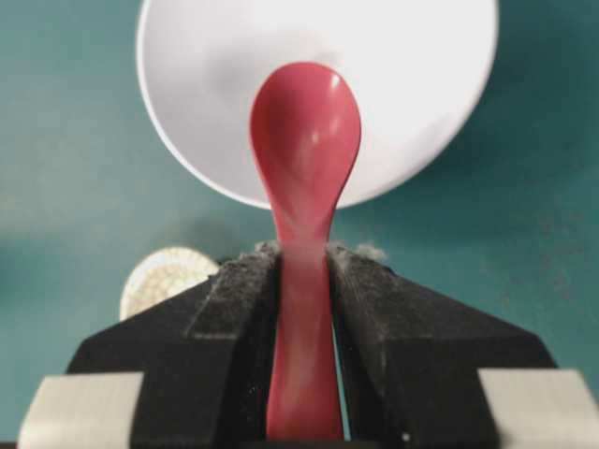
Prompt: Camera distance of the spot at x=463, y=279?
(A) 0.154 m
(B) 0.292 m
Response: (B) 0.292 m

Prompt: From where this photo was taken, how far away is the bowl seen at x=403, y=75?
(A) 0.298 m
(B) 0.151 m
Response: (A) 0.298 m

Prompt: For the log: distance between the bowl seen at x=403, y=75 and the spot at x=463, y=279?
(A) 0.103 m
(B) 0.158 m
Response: (A) 0.103 m

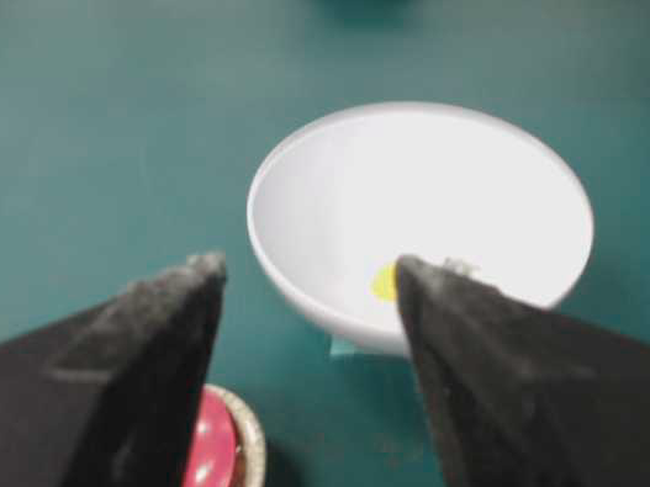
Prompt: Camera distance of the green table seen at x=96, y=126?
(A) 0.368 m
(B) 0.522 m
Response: (B) 0.522 m

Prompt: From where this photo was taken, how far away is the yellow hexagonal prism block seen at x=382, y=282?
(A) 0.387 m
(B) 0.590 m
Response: (A) 0.387 m

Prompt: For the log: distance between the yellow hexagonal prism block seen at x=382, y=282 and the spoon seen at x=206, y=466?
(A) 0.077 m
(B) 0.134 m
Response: (B) 0.134 m

